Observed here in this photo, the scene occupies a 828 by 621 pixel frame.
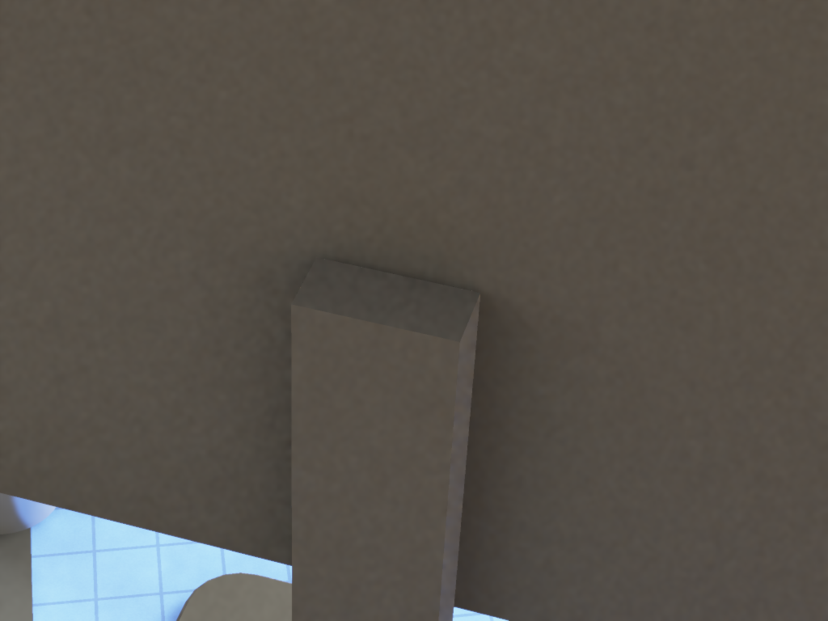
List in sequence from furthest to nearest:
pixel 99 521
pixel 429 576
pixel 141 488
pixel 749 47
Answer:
pixel 99 521, pixel 141 488, pixel 429 576, pixel 749 47

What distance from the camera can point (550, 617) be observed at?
67.6 centimetres

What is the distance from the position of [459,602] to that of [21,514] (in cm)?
27.0

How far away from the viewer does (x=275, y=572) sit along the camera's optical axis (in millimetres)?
863

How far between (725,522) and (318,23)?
22.0cm

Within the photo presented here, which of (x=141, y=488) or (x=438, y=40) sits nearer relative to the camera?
(x=438, y=40)

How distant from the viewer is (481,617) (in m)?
0.848

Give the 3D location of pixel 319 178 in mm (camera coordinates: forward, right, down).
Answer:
(579, -30, -42)

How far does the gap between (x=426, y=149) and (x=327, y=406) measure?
9.6 cm

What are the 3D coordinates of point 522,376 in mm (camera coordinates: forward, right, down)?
(606, 36, 22)

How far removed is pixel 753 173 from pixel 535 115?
65 mm

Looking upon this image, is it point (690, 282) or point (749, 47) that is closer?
point (749, 47)

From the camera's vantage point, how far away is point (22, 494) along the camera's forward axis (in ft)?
2.361

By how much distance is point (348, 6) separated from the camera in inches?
21.08

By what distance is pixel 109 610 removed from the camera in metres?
0.841

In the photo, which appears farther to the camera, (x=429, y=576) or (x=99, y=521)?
(x=99, y=521)

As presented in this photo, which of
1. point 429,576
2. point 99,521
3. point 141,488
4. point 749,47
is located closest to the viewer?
point 749,47

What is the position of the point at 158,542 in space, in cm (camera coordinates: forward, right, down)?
(87.4, -12.1, 11.0)

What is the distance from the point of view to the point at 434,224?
57.7 cm

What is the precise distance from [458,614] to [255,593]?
0.093 metres

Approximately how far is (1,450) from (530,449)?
0.214 m

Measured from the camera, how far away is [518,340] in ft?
1.958

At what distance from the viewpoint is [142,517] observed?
70.7 centimetres
